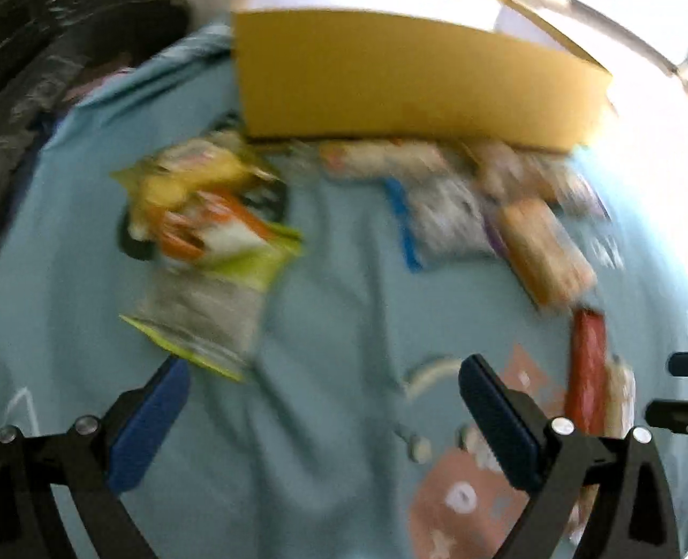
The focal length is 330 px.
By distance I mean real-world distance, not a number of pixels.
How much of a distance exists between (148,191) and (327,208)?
122 mm

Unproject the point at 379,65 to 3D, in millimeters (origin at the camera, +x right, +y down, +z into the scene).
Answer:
(26, -142, 185)

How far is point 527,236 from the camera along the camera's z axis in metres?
0.20

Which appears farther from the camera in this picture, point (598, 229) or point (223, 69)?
point (223, 69)

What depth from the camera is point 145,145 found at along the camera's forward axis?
9.65 inches

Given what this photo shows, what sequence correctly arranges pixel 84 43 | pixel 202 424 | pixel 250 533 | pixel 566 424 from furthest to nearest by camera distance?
1. pixel 84 43
2. pixel 202 424
3. pixel 250 533
4. pixel 566 424

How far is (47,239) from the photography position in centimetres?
18.9

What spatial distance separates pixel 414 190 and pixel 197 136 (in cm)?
19.4

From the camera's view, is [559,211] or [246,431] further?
[559,211]

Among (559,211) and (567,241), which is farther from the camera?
(559,211)

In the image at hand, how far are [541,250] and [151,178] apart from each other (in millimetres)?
260

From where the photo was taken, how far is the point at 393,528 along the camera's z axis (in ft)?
0.44

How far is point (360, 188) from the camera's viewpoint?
23.7 cm

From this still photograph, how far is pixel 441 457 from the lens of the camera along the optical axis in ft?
0.52

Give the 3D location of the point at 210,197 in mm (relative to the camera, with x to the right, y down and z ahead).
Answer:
(-79, -49, 181)

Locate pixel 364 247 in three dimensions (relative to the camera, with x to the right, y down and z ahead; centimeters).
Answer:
(1.4, -2.1, 21.4)

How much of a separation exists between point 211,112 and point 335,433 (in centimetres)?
29.2

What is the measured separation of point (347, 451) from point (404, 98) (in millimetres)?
231

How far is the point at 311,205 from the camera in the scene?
227 mm

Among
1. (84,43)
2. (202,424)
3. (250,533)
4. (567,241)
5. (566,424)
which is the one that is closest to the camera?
(566,424)

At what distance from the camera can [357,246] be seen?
0.702 feet

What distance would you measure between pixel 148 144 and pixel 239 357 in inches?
8.82

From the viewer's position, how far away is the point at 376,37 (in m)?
0.17
